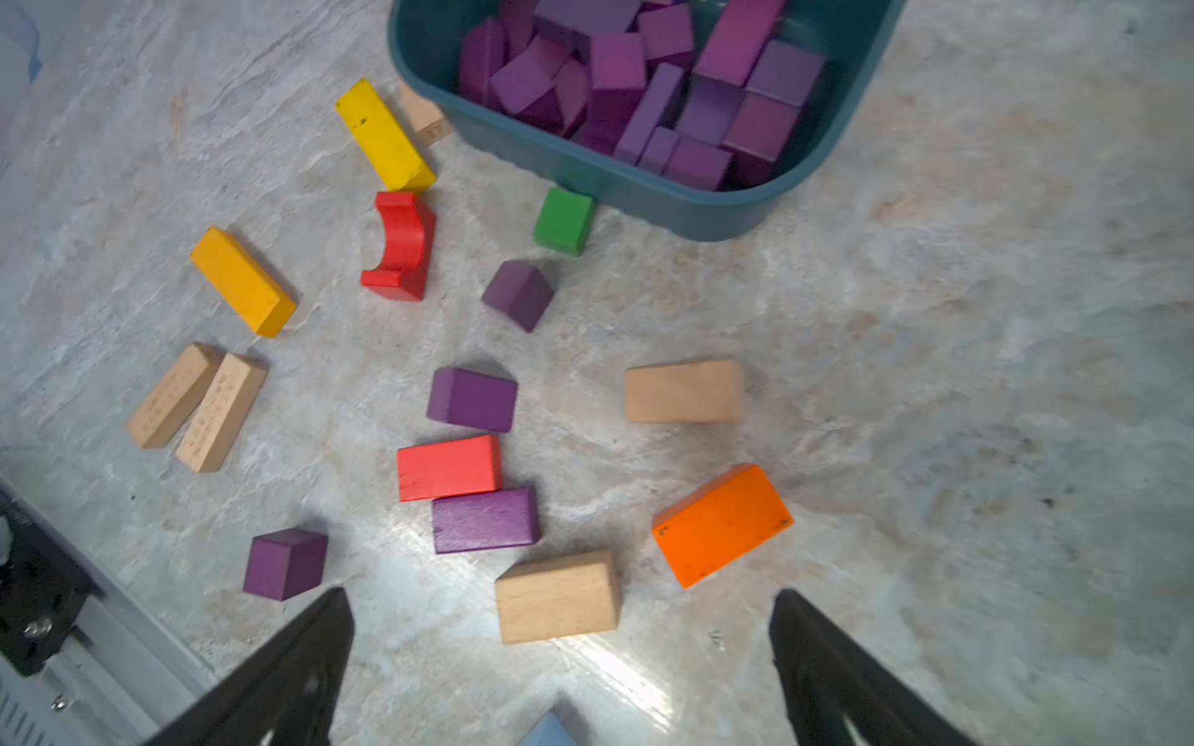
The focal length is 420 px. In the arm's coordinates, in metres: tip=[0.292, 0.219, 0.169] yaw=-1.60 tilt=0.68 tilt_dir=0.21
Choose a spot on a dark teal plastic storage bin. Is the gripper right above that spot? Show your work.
Dark teal plastic storage bin: pixel (843, 29)
Where the gripper would land: (622, 521)
Offset right in the picture ≈ 0.124 m
Offset up in the picture ≈ 0.241 m
Picture right, in the arm's axes = (cos(yaw), sin(yaw)) = (cos(-1.60), sin(-1.60)) = (-0.029, -1.000)
Picture up, in the arm's axes = (-sin(yaw), cos(yaw)) = (1.000, -0.029)
Move = offset right × picture right + offset up × picture up = 0.124 × (-0.029, -1.000) + 0.241 × (1.000, -0.029) = (0.237, -0.131) m
New position = tip + move = (0.292, 0.219) + (0.237, -0.131) = (0.529, 0.088) m
Distance to move = √(0.237² + (-0.131)²) = 0.271 m
Lined up (within 0.02 m)? 0.271 ≥ 0.02, so no
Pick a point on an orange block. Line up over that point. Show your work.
Orange block: pixel (735, 511)
Where the gripper would land: (622, 521)
Offset right in the picture ≈ 0.059 m
Offset up in the picture ≈ 0.010 m
Picture right, in the arm's axes = (cos(yaw), sin(yaw)) = (cos(-1.60), sin(-1.60)) = (-0.029, -1.000)
Picture up, in the arm's axes = (-sin(yaw), cos(yaw)) = (1.000, -0.029)
Move = offset right × picture right + offset up × picture up = 0.059 × (-0.029, -1.000) + 0.010 × (1.000, -0.029) = (0.008, -0.059) m
New position = tip + move = (0.292, 0.219) + (0.008, -0.059) = (0.300, 0.160) m
Distance to move = √(0.008² + (-0.059)²) = 0.060 m
Lined up to begin with (within 0.02 m)? 0.060 ≥ 0.02, so no
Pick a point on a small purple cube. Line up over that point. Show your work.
Small purple cube: pixel (288, 555)
Where the gripper would land: (622, 521)
Offset right in the picture ≈ -0.195 m
Offset up in the picture ≈ -0.021 m
Picture right, in the arm's axes = (cos(yaw), sin(yaw)) = (cos(-1.60), sin(-1.60)) = (-0.029, -1.000)
Picture up, in the arm's axes = (-sin(yaw), cos(yaw)) = (1.000, -0.029)
Move = offset right × picture right + offset up × picture up = -0.195 × (-0.029, -1.000) + (-0.021) × (1.000, -0.029) = (-0.015, 0.196) m
New position = tip + move = (0.292, 0.219) + (-0.015, 0.196) = (0.277, 0.415) m
Distance to move = √((-0.015)² + 0.196²) = 0.197 m
Lined up to begin with (within 0.02 m)? 0.197 ≥ 0.02, so no
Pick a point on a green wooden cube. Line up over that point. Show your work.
Green wooden cube: pixel (566, 216)
Where the gripper would land: (622, 521)
Offset right in the picture ≈ -0.030 m
Offset up in the picture ≈ 0.170 m
Picture right, in the arm's axes = (cos(yaw), sin(yaw)) = (cos(-1.60), sin(-1.60)) = (-0.029, -1.000)
Picture up, in the arm's axes = (-sin(yaw), cos(yaw)) = (1.000, -0.029)
Move = offset right × picture right + offset up × picture up = -0.030 × (-0.029, -1.000) + 0.170 × (1.000, -0.029) = (0.171, 0.025) m
New position = tip + move = (0.292, 0.219) + (0.171, 0.025) = (0.463, 0.244) m
Distance to move = √(0.171² + 0.025²) = 0.173 m
Lined up to begin with (within 0.02 m)? 0.173 ≥ 0.02, so no
